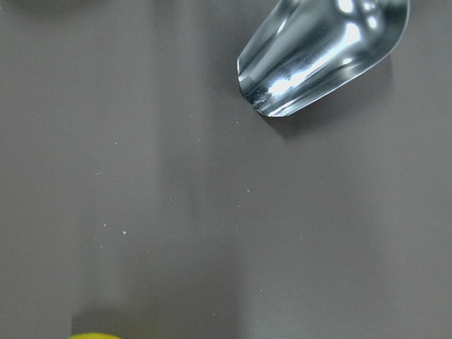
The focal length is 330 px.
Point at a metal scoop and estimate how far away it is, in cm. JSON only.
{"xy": [313, 45], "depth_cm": 27.2}
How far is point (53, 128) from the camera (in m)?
0.314
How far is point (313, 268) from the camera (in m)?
0.285
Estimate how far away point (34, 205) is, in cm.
30.8
